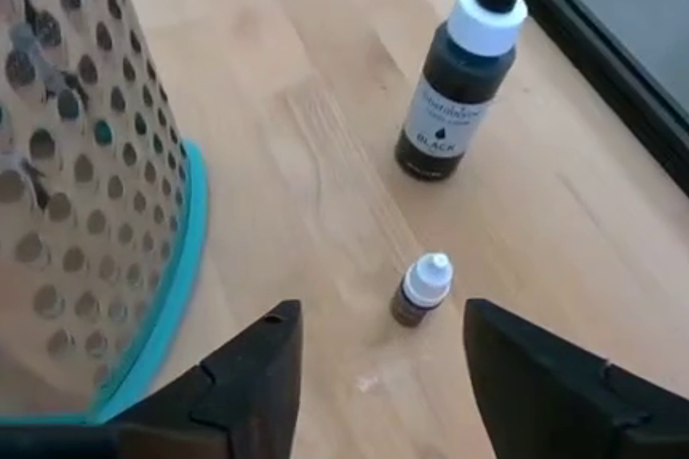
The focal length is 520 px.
Would the hand remain short of the white cap at (x=485, y=23) following a 50 mm forward move along its axis?
A) Yes
B) No
A
Would the hand remain short of the tiny white-capped bottle at (x=422, y=290) following a 150 mm forward move along its axis?
A) Yes
B) No
B
In the picture from the camera on the wrist, what's the up/down difference between the white cap at (x=485, y=23) and the gripper's direction line?
A) 61 mm down
B) 61 mm up
B
Based on this wrist cam shot, is the white cap at (x=485, y=23) left of where the TCP is now?
A) Yes
B) No
B
Is the robot's tool lined up with the tiny white-capped bottle at (x=422, y=290), allowing 20 mm of error?
A) No
B) Yes
A
